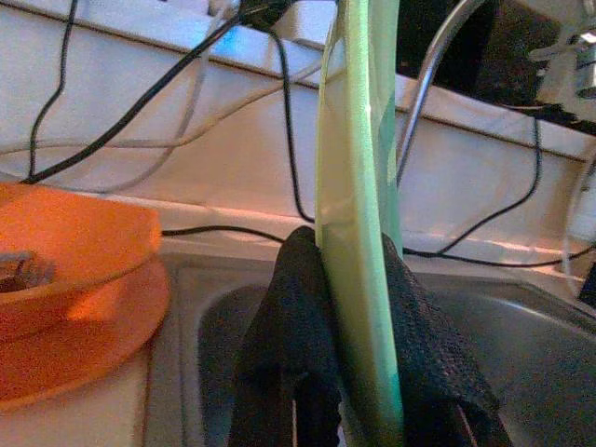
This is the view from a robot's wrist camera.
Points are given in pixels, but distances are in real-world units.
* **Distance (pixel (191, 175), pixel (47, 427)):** 298 millimetres
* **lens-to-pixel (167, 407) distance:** 212 millimetres
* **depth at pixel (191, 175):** 436 millimetres
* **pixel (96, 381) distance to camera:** 214 millimetres
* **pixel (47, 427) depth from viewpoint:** 182 millimetres
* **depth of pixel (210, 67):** 394 millimetres
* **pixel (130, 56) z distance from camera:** 366 millimetres
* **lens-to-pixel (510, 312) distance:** 509 millimetres
